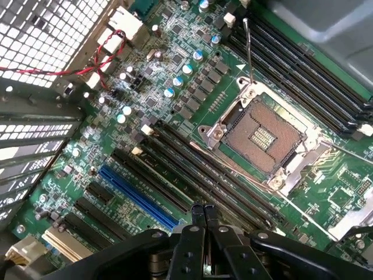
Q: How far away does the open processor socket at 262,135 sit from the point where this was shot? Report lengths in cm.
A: around 20.9 cm
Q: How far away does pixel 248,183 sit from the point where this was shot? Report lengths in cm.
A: around 21.4 cm
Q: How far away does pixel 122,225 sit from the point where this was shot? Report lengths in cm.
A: around 22.6 cm
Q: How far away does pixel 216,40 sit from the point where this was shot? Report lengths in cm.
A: around 19.7 cm
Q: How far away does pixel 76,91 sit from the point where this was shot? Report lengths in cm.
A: around 20.6 cm
